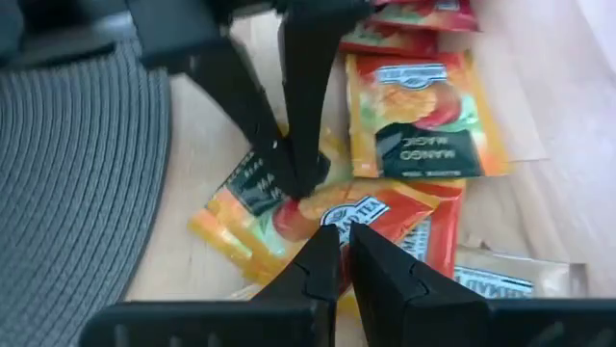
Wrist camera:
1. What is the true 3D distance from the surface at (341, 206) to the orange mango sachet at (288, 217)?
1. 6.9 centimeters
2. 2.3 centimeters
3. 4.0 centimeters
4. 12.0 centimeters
2
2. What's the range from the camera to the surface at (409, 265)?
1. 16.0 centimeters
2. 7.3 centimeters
2
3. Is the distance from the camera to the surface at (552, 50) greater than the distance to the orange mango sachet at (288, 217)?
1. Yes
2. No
1
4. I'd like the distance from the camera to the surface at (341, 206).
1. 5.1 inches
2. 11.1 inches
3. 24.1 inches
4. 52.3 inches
1
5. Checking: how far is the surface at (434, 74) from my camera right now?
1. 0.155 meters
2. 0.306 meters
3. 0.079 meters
1
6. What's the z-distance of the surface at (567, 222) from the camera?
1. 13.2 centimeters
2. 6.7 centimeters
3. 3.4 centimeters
1
